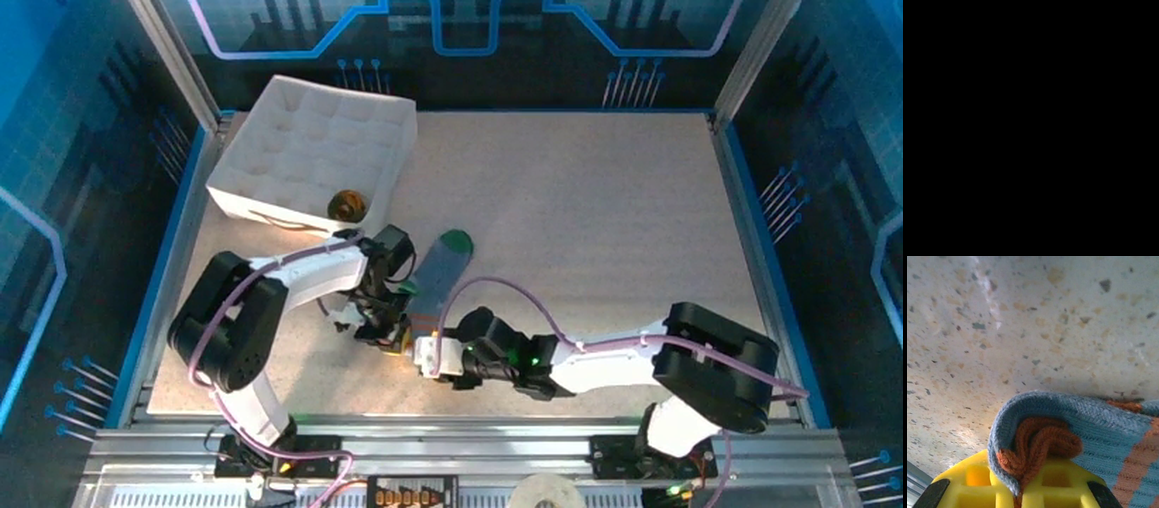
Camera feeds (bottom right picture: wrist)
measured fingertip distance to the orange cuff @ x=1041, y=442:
27 mm
